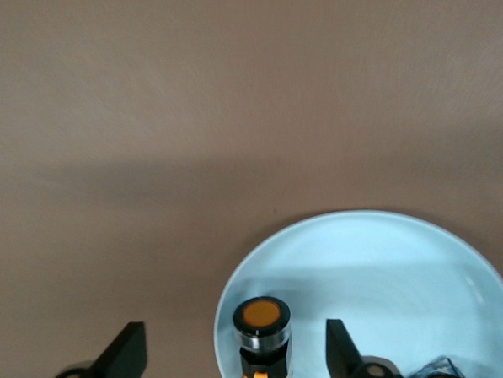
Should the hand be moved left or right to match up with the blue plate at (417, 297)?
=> right
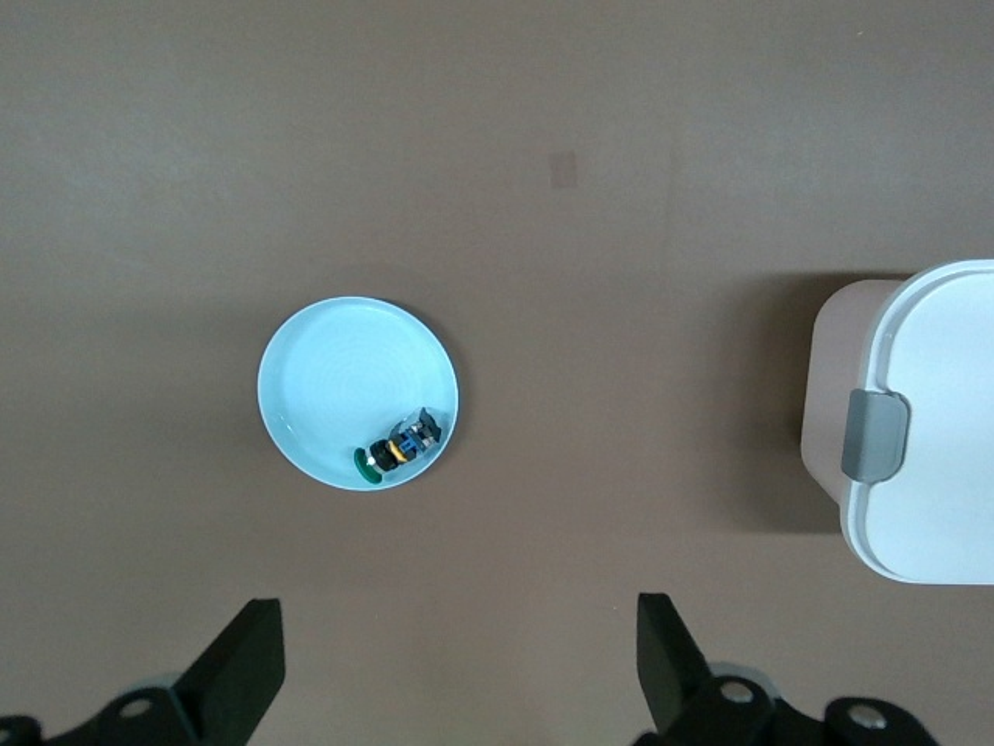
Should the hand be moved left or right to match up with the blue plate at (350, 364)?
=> left
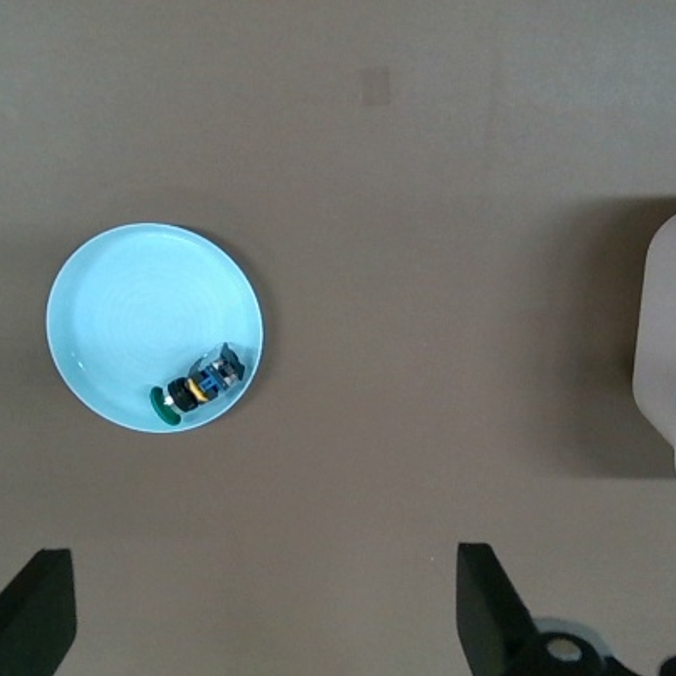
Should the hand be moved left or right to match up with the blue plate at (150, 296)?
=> left
